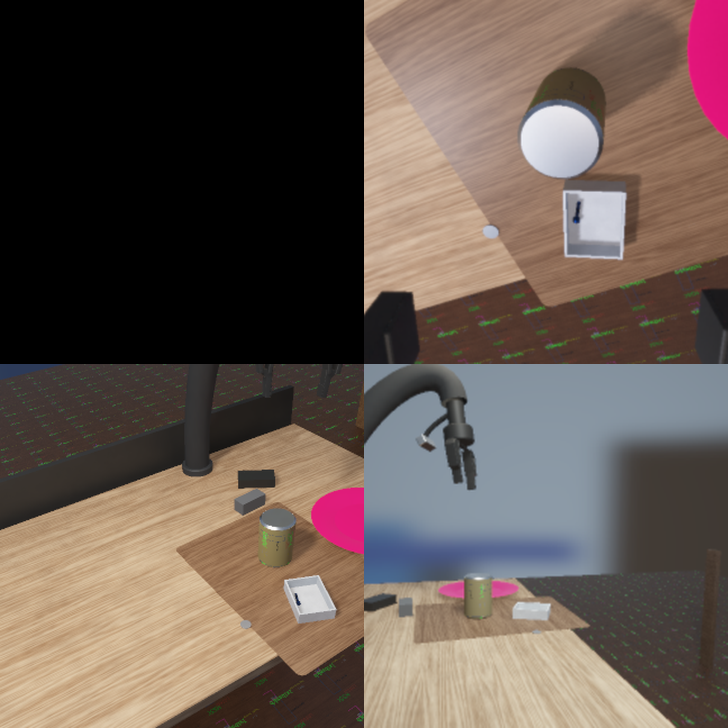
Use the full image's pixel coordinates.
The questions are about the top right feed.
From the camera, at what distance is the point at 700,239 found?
525 mm

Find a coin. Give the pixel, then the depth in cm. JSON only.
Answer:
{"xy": [489, 231], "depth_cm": 56.1}

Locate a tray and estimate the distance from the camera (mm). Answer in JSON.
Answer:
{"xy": [594, 218], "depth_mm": 529}

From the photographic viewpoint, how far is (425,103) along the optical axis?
1.606 ft

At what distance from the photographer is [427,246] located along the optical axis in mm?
591

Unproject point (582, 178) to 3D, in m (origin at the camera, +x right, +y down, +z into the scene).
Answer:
(0.043, -0.005, 0.507)

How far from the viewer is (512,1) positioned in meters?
0.424

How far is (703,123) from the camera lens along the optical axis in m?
0.455

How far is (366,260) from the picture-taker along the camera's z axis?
61.8cm

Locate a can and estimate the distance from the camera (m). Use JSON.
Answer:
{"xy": [564, 124], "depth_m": 0.360}

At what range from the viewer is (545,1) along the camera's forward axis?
420 mm

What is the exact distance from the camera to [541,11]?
425mm
